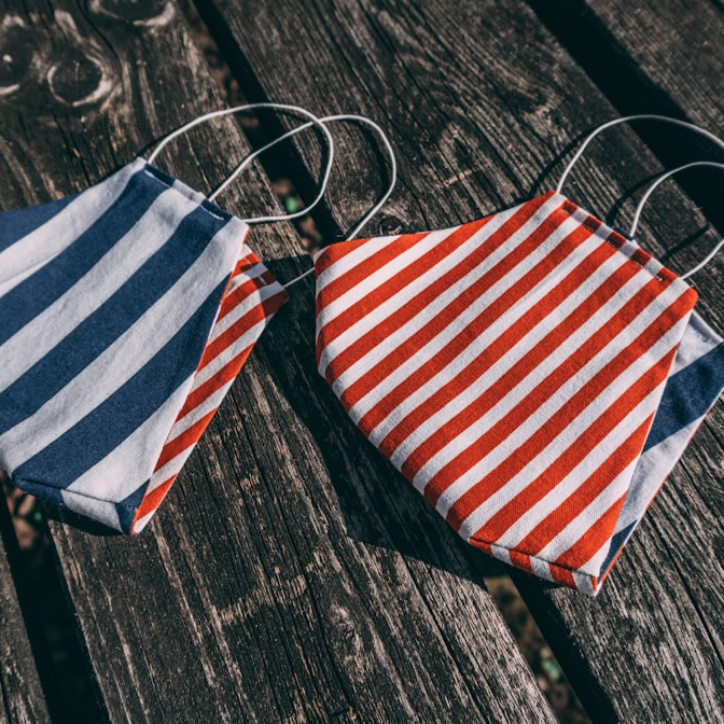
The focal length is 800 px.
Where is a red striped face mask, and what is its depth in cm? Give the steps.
Position in the image: (526, 375)
Endpoints: (319, 280), (685, 444)
Apparent size = √((685 - 319)² + (444 - 280)²) = 401 px
Physical size ≈ 13.8 cm
Depth = focal length × physical size / apparent size = 800 × 13.8 / 401 = 27.5 cm
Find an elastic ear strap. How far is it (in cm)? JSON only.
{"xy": [693, 129], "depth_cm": 31.0}
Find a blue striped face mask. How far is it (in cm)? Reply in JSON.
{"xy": [91, 330], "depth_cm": 28.4}
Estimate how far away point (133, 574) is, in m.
0.268
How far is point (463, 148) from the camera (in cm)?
31.7
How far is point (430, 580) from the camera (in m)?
0.266
